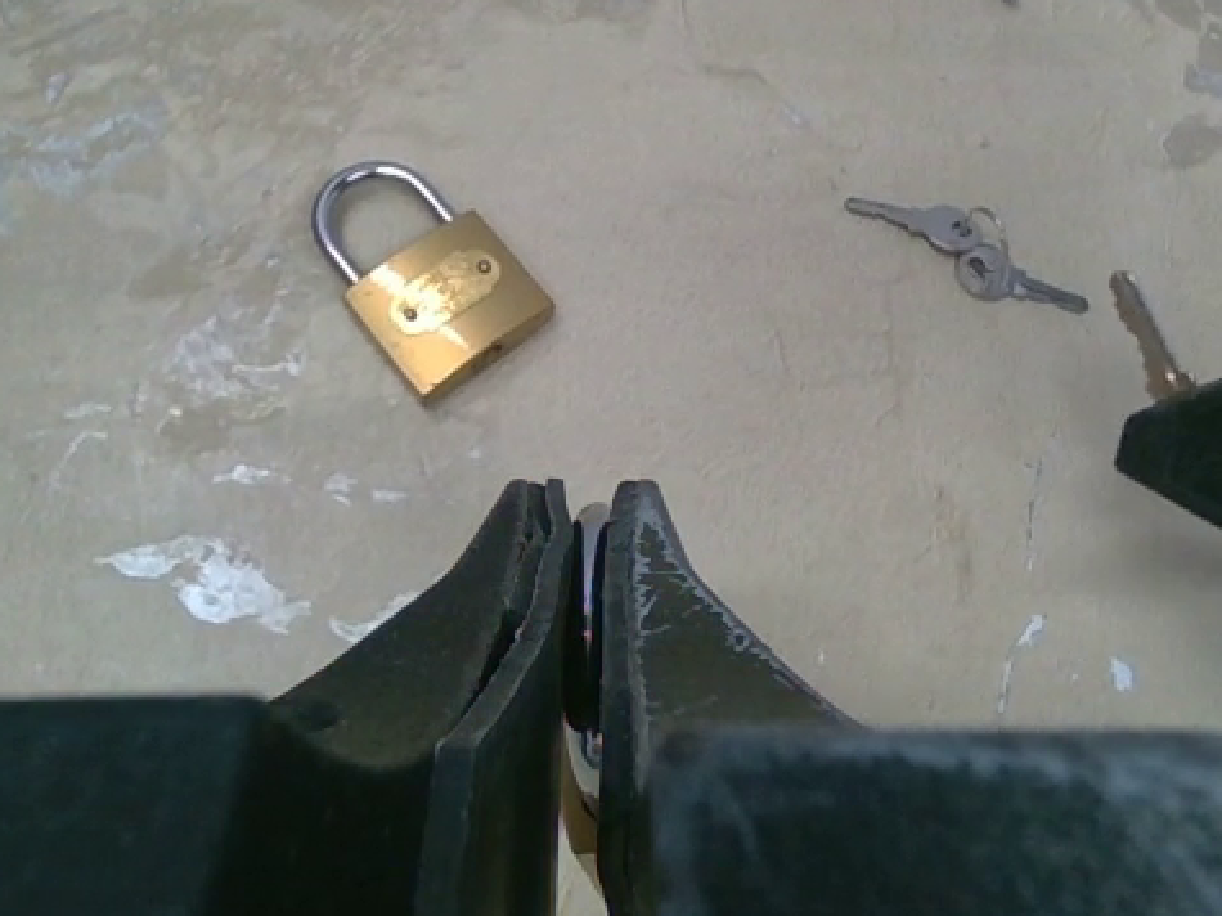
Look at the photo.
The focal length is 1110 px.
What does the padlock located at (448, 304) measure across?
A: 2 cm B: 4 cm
B
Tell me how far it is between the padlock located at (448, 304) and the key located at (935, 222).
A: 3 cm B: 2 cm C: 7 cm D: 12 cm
D
